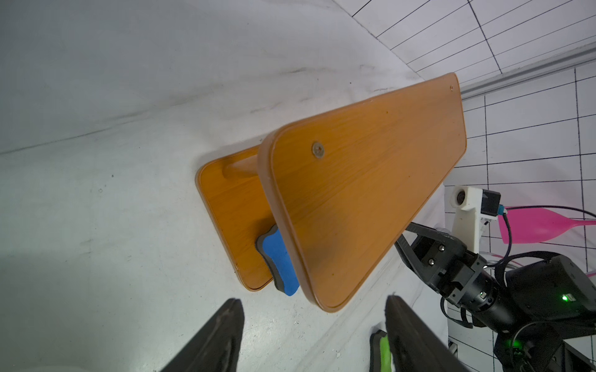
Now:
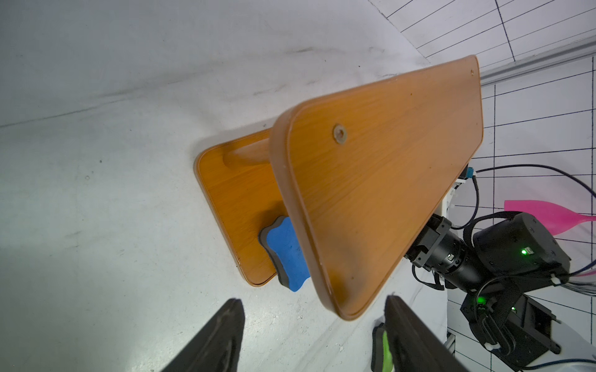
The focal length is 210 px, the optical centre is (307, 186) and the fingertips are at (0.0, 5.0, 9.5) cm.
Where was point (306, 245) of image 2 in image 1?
[290, 244]
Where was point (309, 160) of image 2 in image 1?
[290, 173]
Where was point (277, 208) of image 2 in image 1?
[273, 217]
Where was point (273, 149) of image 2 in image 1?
[260, 163]
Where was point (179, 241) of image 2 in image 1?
[181, 248]
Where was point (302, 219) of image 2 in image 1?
[285, 222]
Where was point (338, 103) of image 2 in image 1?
[316, 124]
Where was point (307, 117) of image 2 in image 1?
[288, 137]
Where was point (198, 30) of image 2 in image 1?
[201, 58]
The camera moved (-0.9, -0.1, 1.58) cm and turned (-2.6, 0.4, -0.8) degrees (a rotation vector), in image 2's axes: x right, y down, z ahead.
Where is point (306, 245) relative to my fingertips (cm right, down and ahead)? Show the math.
Match in image 1: (290, 244)
Lens distortion: small
With the camera's turn undone = (290, 244) rotated by (2.6, -0.4, 0.8) degrees = (288, 234)
Parallax in x = 288 − 306 = -18 px
Pixels from centre = 288 − 307 = -19 px
Depth = (focal length × move right − pixels from centre × move ahead) ÷ parallax = (210 × (-0.9) − (-19) × 1.58) ÷ (-18) = (-189 − (-30.02)) ÷ (-18) = -158.98 ÷ (-18) = 8.8 cm
Right of the camera ≈ 0.0 cm
Down from the camera ≈ 2.3 cm
From the fingertips = (right, down, depth) − fingertips = (0.0, 2.3, 8.8) − (0.0, 5.0, 9.5) = (0.0, -2.7, -0.7) cm
If I closed now, would that point be between the fingertips? no
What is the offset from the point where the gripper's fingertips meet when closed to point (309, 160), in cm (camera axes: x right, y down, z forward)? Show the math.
Match in image 1: (290, 173)
Lens distortion: small
With the camera's turn undone = (290, 173) rotated by (2.6, -0.4, 0.8) degrees = (289, 163)
Parallax in x = 289 − 309 = -20 px
Pixels from centre = 289 − 307 = -18 px
Depth = (focal length × move right − pixels from centre × move ahead) ÷ parallax = (210 × (-0.9) − (-18) × 1.58) ÷ (-20) = (-189 − (-28.44)) ÷ (-20) = -160.56 ÷ (-20) = 8.0 cm
Right of the camera = (x − centre x) × depth ÷ focal length = (309 − 307) × 8.0 ÷ 210 = 0.1 cm
Down from the camera = (y − centre y) × depth ÷ focal length = (160 − 186) × 8.0 ÷ 210 = -1.0 cm
From the fingertips = (right, down, depth) − fingertips = (0.1, -1.0, 8.0) − (0.0, 5.0, 9.5) = (0.1, -6.0, -1.5) cm
If I closed now, would that point be between the fingertips? no
